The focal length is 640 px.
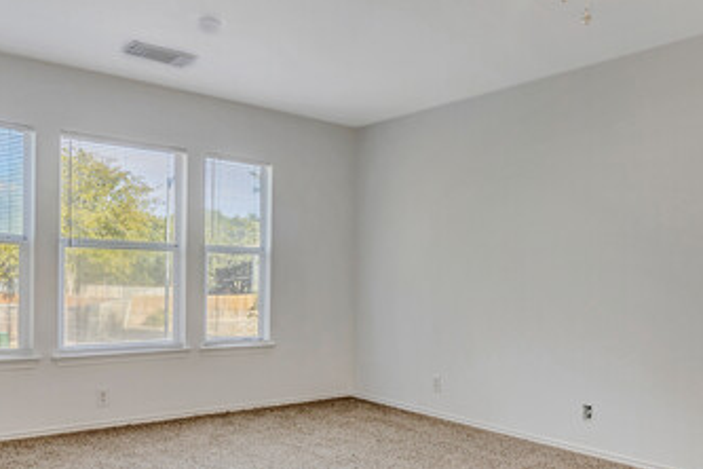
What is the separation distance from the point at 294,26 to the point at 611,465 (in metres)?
3.21

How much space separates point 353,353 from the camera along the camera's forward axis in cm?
597

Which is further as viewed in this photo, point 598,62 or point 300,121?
point 300,121

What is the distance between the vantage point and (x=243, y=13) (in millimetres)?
3570

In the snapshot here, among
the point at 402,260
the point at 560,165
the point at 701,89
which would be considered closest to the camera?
the point at 701,89

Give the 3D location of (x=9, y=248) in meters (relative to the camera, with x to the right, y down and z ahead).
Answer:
(-2.26, 0.11, 4.33)

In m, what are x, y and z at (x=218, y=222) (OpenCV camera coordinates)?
(-1.08, -0.08, 5.29)

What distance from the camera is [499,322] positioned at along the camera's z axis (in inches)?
184

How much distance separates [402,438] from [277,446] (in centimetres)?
89

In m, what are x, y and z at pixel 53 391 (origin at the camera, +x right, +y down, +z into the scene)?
(-2.04, 1.09, 4.39)

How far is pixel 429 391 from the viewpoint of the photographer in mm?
5186

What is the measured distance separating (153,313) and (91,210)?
0.88 m

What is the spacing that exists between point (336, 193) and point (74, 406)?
2835mm

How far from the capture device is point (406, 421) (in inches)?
193

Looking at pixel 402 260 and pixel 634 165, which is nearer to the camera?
pixel 634 165

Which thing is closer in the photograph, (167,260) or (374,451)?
(374,451)

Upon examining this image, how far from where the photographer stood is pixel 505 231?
4688 millimetres

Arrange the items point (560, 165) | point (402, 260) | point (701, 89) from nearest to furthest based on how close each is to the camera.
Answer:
point (701, 89) < point (560, 165) < point (402, 260)

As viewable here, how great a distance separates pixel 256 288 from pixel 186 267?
27.3 inches

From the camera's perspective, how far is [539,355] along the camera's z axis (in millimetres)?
4370

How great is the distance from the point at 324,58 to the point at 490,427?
9.41ft

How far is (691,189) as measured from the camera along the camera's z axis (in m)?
3.67

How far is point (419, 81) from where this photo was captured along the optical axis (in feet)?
15.3
